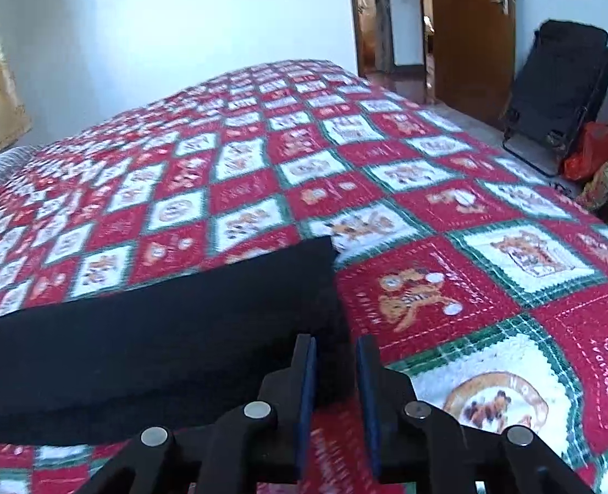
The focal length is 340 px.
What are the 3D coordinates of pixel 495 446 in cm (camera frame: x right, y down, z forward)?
(4.2, 4.5, 5.8)

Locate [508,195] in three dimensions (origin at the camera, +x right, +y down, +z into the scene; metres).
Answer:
(0.200, -0.052, 0.286)

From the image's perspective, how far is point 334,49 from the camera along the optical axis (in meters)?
2.18

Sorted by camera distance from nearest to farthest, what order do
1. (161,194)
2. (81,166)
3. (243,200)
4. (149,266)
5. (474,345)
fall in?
1. (474,345)
2. (149,266)
3. (243,200)
4. (161,194)
5. (81,166)

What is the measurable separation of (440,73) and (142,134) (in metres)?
2.61

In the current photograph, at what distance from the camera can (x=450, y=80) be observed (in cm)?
238.5

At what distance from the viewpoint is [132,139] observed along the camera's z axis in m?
0.82

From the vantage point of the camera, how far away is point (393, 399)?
7.8cm

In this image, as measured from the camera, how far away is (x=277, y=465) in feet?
0.20

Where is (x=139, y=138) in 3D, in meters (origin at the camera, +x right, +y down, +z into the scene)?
(-0.444, -0.290, 0.799)

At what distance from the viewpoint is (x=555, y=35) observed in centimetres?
123.7

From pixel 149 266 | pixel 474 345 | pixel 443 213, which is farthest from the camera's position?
pixel 149 266

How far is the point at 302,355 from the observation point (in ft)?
0.34

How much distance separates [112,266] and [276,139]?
35.3cm

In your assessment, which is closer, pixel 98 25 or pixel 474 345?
pixel 474 345

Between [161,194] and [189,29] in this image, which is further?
[189,29]

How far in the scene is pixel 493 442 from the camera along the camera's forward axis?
0.194 ft

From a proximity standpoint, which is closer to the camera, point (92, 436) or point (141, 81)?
point (92, 436)

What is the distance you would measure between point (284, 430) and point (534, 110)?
6.841ft

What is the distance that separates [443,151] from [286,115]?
37.9cm

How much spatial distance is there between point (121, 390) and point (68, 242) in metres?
0.36

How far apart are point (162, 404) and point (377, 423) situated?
167 mm

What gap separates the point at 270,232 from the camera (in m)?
0.33
